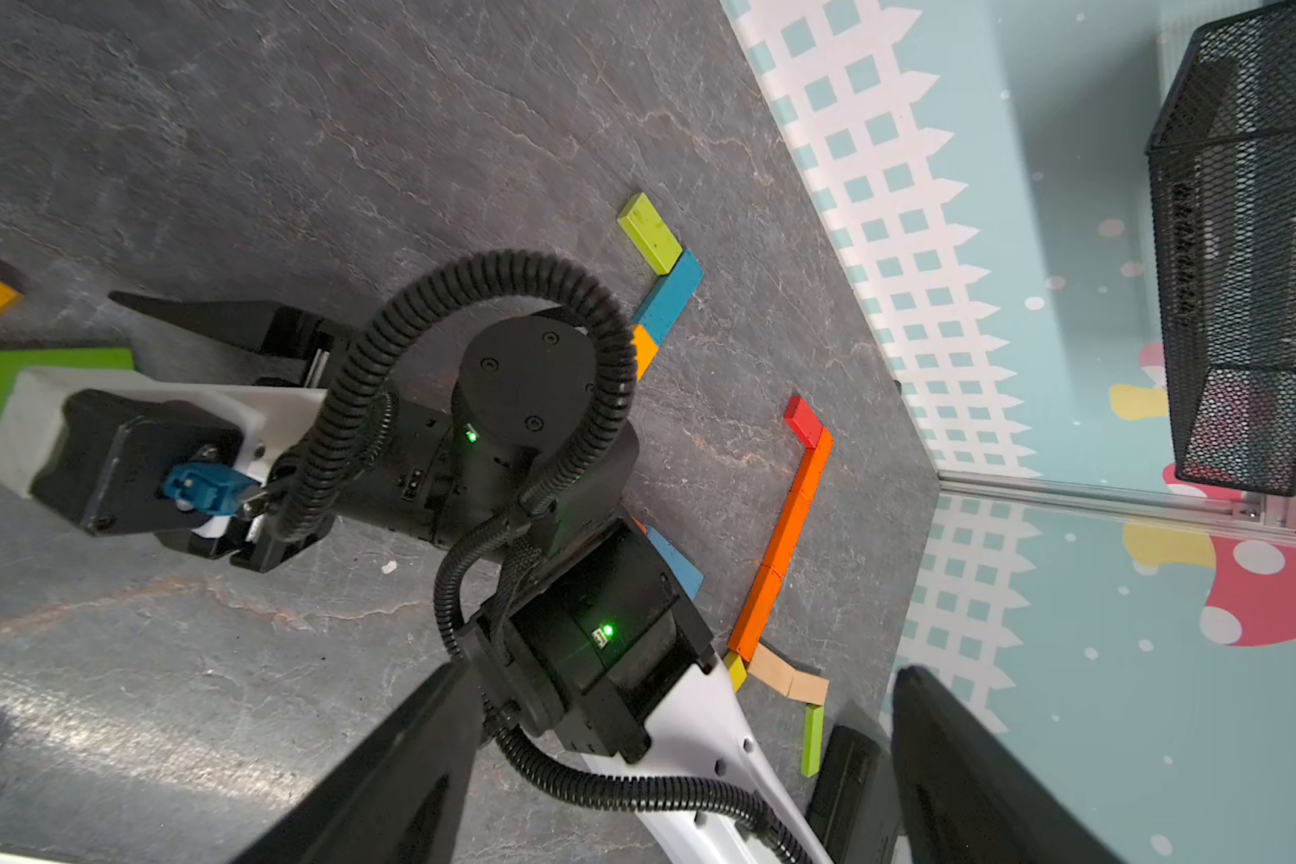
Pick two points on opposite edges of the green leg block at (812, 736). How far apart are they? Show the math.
Actual span ≈ 8.5 cm
Endpoints: (810, 776), (815, 705)
Apparent span = √((815 − 810)² + (776 − 705)²) = 71 px
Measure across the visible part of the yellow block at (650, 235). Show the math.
Actual span ≈ 6.3 cm
Endpoints: (627, 203), (673, 266)
Apparent span = √((673 − 627)² + (266 − 203)²) = 78 px
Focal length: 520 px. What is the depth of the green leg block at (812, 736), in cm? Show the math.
Depth = focal length × actual span / apparent span = 520 × 8.5 / 71 = 62.3 cm
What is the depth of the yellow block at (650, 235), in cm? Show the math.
Depth = focal length × actual span / apparent span = 520 × 6.3 / 78 = 42.0 cm
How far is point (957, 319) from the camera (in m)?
0.735
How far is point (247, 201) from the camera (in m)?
0.270
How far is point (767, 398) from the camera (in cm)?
59.0
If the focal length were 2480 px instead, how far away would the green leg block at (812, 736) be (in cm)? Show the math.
Depth = focal length × actual span / apparent span = 2480 × 8.5 / 71 = 296.9 cm
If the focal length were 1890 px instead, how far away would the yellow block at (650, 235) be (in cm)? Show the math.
Depth = focal length × actual span / apparent span = 1890 × 6.3 / 78 = 152.7 cm
